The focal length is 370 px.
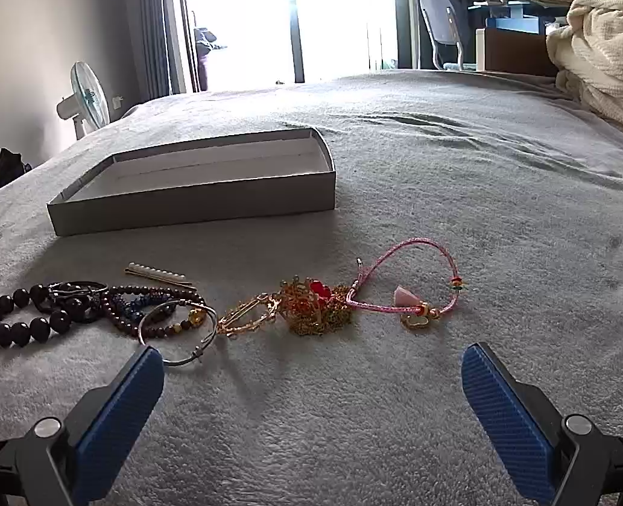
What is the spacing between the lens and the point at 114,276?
0.257m

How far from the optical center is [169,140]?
0.641 metres

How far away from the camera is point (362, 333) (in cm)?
19.7

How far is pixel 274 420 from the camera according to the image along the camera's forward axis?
0.149 m

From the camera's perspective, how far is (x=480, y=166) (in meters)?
0.411

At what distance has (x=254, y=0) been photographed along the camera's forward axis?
245.6cm

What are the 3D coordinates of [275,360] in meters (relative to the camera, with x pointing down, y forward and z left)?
(0.055, 0.184, 0.018)

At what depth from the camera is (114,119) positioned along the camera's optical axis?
2.198 metres

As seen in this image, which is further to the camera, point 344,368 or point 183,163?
point 183,163

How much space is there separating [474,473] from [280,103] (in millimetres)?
882

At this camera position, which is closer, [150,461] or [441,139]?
[150,461]

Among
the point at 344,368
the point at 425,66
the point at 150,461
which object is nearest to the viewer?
the point at 150,461

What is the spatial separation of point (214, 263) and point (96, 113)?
1888mm

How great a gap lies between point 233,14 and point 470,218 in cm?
308.1

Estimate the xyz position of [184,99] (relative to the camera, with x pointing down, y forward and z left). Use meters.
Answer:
(-0.503, 1.097, 0.416)

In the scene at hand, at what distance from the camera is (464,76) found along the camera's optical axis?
101.1 cm

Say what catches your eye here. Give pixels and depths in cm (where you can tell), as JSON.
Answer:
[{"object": "pink cord bracelet", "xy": [404, 283]}, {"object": "red stone", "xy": [319, 290], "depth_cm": 21.8}, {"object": "thin silver bangle", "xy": [178, 335]}]

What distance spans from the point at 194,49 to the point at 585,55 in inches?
107.82
